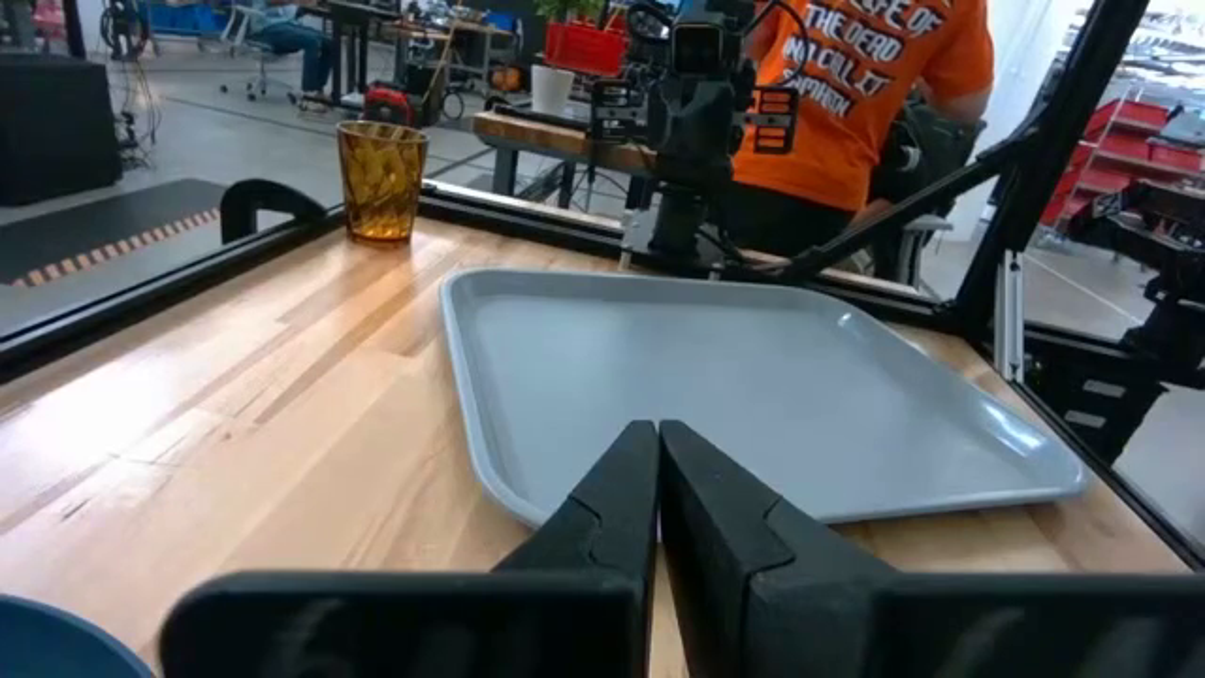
Would a person carrying the cup over to the orange shirt located at (889, 44) have to move it toward the right or the left side of the photo?
right

is a 3 centimetres opening between the fingers too small for the cup? (yes/no)
Yes.

Against the cup, is the orange shirt located at (889, 44) nearer to or farther from the camera? Reply closer or farther.
farther

Compared to the orange shirt located at (889, 44), is the cup down or up on screen?
down

